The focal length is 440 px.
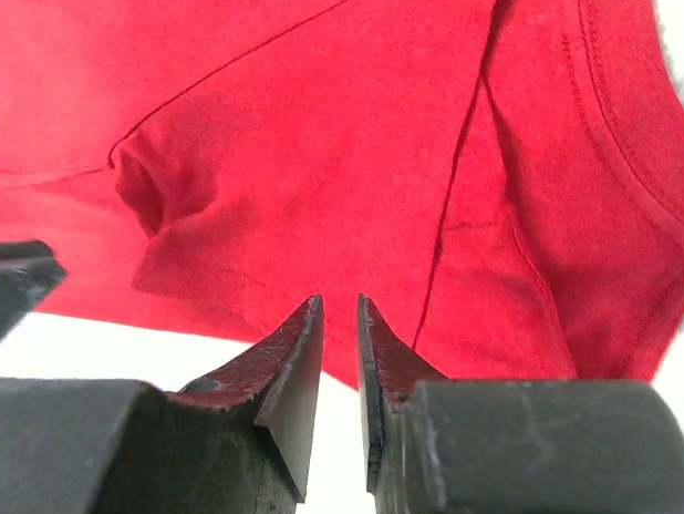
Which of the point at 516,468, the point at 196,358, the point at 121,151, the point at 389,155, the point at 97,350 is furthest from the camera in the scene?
the point at 97,350

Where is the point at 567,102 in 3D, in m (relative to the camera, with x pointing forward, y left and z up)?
(0.145, -0.077, 0.053)

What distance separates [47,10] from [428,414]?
0.358m

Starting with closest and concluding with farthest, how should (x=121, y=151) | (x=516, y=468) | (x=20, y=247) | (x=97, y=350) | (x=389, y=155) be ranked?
(x=516, y=468) < (x=389, y=155) < (x=20, y=247) < (x=121, y=151) < (x=97, y=350)

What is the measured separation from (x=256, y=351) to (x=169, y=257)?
188mm

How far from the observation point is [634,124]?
0.442 feet

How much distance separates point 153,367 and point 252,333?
4.66 inches

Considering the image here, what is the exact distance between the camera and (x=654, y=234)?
139mm

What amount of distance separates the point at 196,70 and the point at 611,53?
0.189 metres

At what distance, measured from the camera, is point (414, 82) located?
169 mm

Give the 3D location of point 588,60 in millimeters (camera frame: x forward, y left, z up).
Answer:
(138, -81, 64)

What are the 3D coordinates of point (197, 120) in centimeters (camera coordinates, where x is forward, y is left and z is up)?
(23.1, 7.7, 7.3)

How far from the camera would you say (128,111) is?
26.4 cm

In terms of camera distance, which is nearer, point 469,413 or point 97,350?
point 469,413

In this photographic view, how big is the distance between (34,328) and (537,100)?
0.466m

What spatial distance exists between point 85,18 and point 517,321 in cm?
29.7

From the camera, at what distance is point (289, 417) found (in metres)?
0.079

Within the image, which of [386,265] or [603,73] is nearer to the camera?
[603,73]

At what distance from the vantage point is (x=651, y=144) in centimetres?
13.3

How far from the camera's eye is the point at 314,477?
0.879 ft

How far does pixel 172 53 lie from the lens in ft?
0.767

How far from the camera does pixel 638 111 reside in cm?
13.4

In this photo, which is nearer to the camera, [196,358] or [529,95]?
[529,95]
